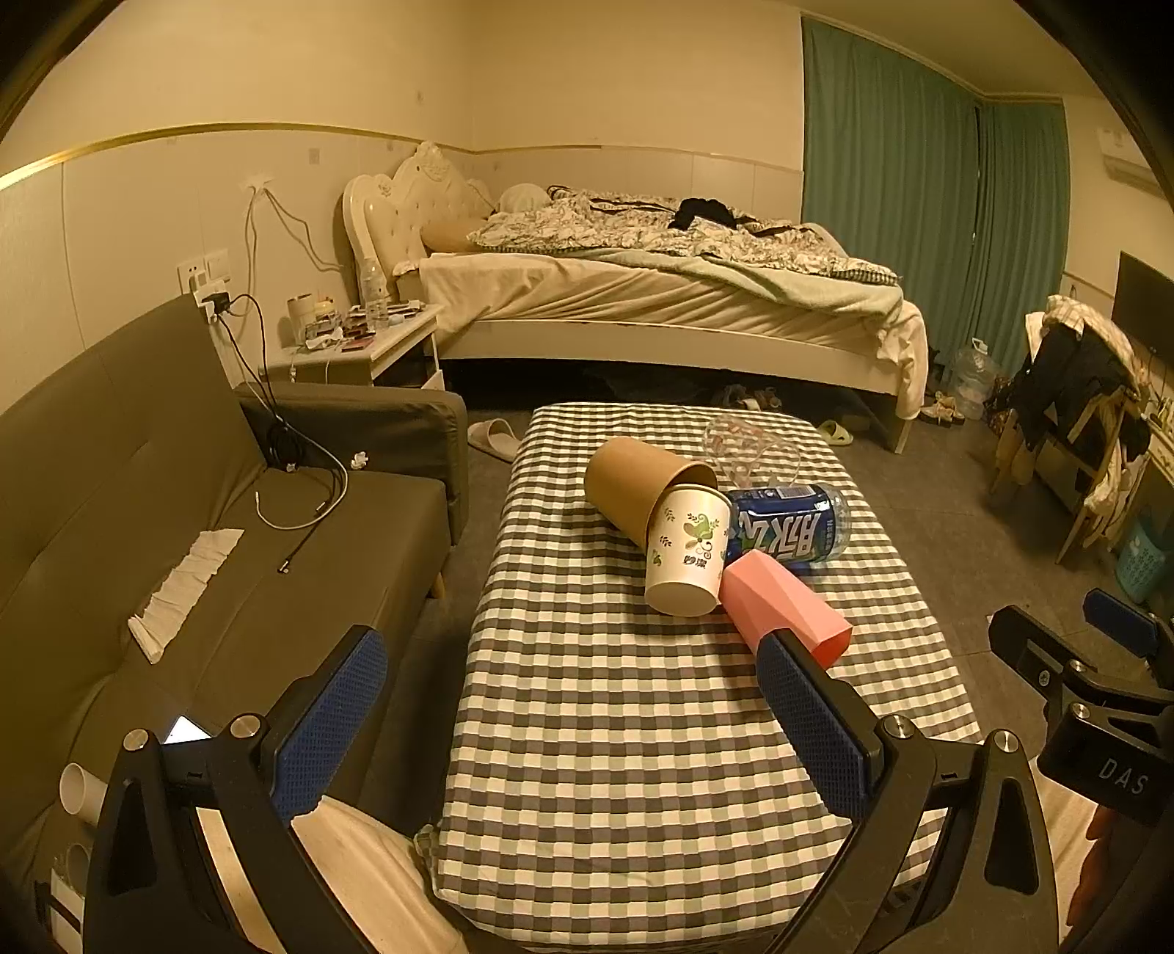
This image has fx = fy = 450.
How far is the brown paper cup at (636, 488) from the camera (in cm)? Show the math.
Physical span ~ 7.5 cm
Edge pixels: (608, 519), (671, 452)
Span in pixels = sqrt((671 - 608)**2 + (519 - 452)**2) = 92 px
Depth = focal length * physical span / span in pixels = 450 * 7.5 / 92 = 36.7 cm
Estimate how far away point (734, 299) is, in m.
1.268
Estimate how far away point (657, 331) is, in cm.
134.8
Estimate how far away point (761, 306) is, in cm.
126.2
